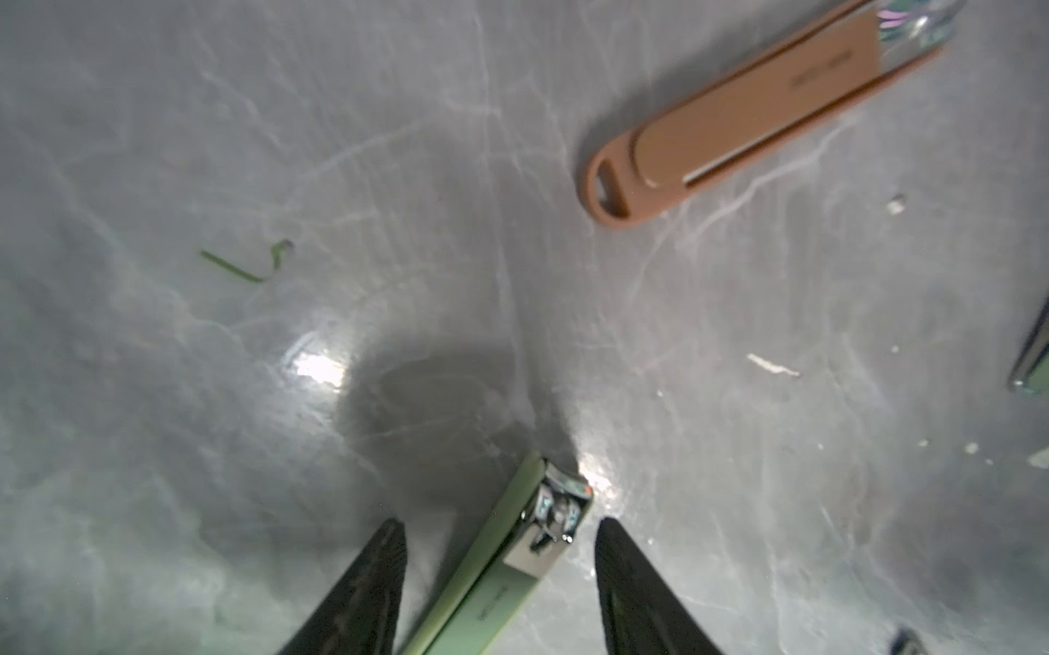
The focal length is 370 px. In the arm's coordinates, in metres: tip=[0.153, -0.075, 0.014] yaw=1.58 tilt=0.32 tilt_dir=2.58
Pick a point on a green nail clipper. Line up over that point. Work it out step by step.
Green nail clipper: at (493, 595)
Going straight down, the gripper lands at: (507, 537)
Gap right in the image ~ -0.004 m
Gap up in the image ~ -0.017 m
Image right, in the arm's axes = (cos(yaw), sin(yaw)) = (cos(1.58), sin(1.58)) = (-0.009, 1.000)
Image up, in the arm's axes = (-sin(yaw), cos(yaw)) = (-1.000, -0.009)
Move = gap right * image right + gap up * image up = -0.004 * (-0.009, 1.000) + (-0.017) * (-1.000, -0.009) = (0.017, -0.004) m
Target = tip + move = (0.153, -0.075) + (0.017, -0.004) = (0.170, -0.079) m
Length of the move = sqrt(0.017**2 + (-0.004)**2) = 0.017 m
Already lined up (within 0.02 m)? 0.017 < 0.02, so yes
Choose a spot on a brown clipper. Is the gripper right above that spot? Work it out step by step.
Brown clipper: at (738, 119)
Going straight down, the gripper lands at: (507, 537)
Gap right in the image ~ 0.051 m
Gap up in the image ~ 0.096 m
Image right, in the arm's axes = (cos(yaw), sin(yaw)) = (cos(1.58), sin(1.58)) = (-0.009, 1.000)
Image up, in the arm's axes = (-sin(yaw), cos(yaw)) = (-1.000, -0.009)
Move = gap right * image right + gap up * image up = 0.051 * (-0.009, 1.000) + 0.096 * (-1.000, -0.009) = (-0.096, 0.050) m
Target = tip + move = (0.153, -0.075) + (-0.096, 0.050) = (0.057, -0.025) m
Length of the move = sqrt((-0.096)**2 + 0.050**2) = 0.108 m
Lined up (within 0.02 m)? 0.108 >= 0.02, so no
